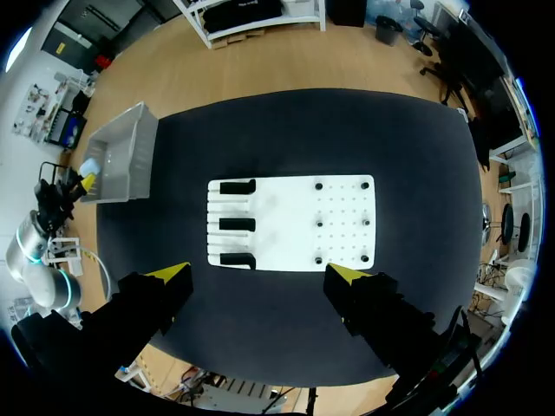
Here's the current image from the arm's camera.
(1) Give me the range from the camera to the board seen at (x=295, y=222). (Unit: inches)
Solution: 11.7
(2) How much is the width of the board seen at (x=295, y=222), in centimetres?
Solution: 15.9
